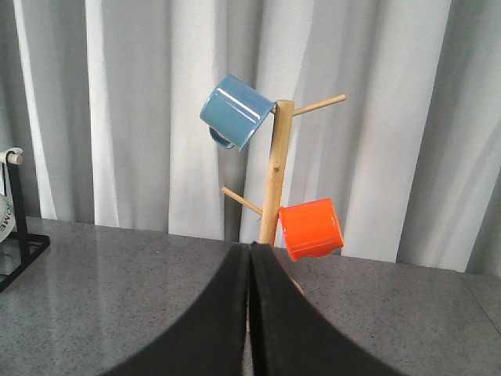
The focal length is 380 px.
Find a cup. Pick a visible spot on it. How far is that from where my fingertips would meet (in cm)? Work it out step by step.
Where the fingertips would meet: at (257, 284), depth ≈ 11.7 cm
Cup: at (236, 110), depth ≈ 44.2 cm
Ahead = object depth − fingertip depth = 44.2 − 11.7 = 32.5 cm
Right of the fingertips ≈ -1.7 cm
Down from the fingertips ≈ -11.1 cm
Distance = √(ahead² + right² + down²) = √(32.5² + (-1.7)² + (-11.1)²) = 34.4 cm
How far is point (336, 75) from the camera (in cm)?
59.3
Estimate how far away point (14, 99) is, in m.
0.661
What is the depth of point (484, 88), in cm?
56.5
